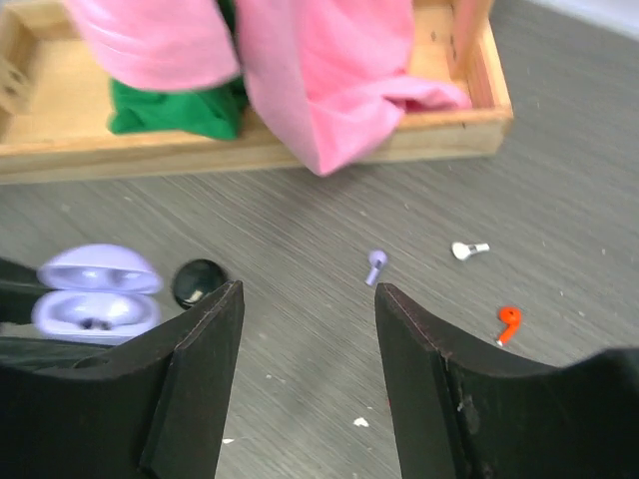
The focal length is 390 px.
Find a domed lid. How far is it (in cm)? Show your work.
Pixel: (114, 268)
Edge pixels: (99, 291), (102, 244)
Size in pixels = √((102 - 99)² + (291 - 244)²) = 47 px
True size ≈ 2.2 cm
Depth = focal length × true size / size in pixels = 390 × 2.2 / 47 = 18.3 cm
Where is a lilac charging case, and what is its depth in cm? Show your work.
Pixel: (101, 306)
Edge pixels: (93, 342), (102, 245)
Size in pixels = √((102 - 93)² + (342 - 245)²) = 97 px
True size ≈ 4.3 cm
Depth = focal length × true size / size in pixels = 390 × 4.3 / 97 = 17.3 cm
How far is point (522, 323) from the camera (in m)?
0.325
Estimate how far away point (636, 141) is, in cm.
38.4
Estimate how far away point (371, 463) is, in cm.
29.5
